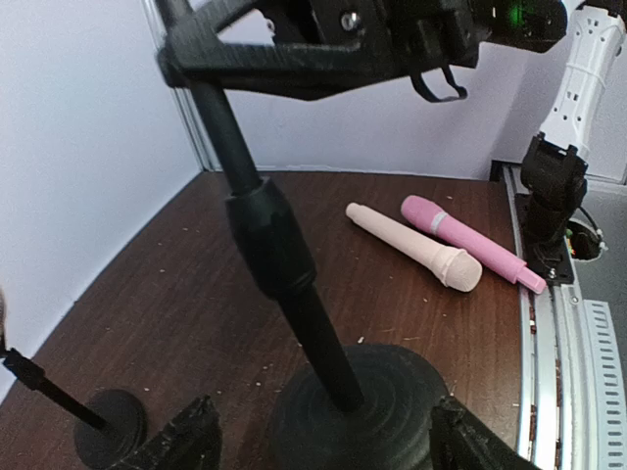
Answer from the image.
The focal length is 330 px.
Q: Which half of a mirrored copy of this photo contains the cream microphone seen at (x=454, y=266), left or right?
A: left
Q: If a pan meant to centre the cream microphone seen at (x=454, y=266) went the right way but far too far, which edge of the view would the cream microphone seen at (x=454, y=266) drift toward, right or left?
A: left
